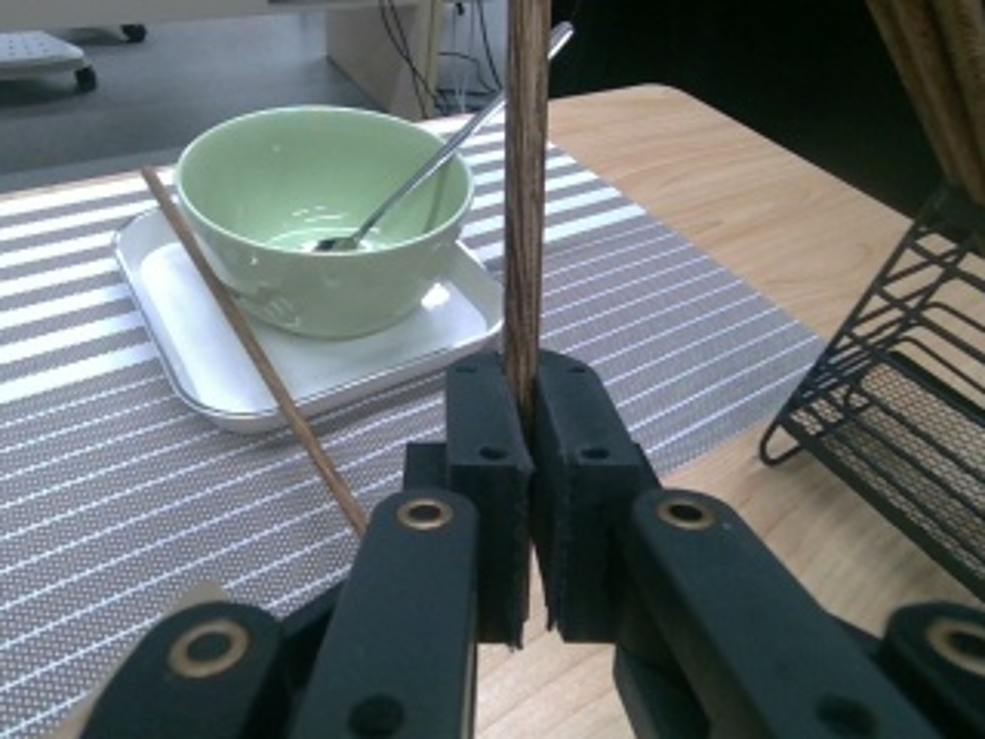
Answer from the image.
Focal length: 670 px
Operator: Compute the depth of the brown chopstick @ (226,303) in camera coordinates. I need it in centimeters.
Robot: 27.7 centimeters
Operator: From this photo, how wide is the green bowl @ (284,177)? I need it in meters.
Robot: 0.099 meters
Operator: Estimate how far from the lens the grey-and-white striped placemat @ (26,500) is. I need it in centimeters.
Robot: 23.0 centimeters
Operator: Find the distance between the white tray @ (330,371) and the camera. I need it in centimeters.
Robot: 28.5 centimeters
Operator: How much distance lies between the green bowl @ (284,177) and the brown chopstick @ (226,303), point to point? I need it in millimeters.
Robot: 77 millimeters
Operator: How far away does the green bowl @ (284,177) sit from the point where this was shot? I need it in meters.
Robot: 0.318 meters
